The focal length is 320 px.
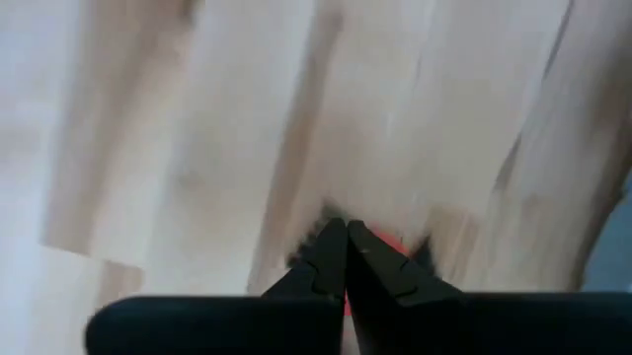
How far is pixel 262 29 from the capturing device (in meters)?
0.115

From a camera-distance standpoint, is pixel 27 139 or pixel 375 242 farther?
pixel 27 139

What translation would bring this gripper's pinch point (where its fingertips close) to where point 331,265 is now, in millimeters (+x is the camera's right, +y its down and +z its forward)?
(-7, 0, -40)

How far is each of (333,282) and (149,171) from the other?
0.304ft

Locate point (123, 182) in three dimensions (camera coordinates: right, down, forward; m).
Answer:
(-0.075, 0.001, 0.122)

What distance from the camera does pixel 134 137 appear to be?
12.0 cm

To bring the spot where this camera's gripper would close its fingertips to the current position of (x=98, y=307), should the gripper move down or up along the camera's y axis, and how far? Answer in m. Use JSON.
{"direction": "down", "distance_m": 0.033}

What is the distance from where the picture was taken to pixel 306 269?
0.068 metres

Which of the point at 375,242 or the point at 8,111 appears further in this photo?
the point at 8,111

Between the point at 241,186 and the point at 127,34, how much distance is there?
0.225 feet

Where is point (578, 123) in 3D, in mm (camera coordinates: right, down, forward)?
(99, -22, 121)

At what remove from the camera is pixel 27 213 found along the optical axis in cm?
12.4

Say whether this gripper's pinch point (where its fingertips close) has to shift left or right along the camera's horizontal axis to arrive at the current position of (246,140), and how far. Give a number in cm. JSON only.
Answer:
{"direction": "left", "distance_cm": 3.7}

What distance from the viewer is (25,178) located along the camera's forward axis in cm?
12.2

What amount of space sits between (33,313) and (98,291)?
0.095 ft

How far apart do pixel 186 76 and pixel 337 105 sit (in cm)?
5.6

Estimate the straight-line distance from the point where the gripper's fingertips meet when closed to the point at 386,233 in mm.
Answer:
24

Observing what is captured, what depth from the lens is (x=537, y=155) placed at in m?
0.122

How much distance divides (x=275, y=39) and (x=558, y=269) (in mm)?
144

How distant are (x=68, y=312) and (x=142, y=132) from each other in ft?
0.269

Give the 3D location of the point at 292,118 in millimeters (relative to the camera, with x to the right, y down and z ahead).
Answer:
(-10, -23, 119)

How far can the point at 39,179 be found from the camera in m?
0.122

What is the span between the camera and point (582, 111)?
12.0cm

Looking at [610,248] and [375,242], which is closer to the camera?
[375,242]

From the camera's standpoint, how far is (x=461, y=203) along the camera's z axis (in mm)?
125
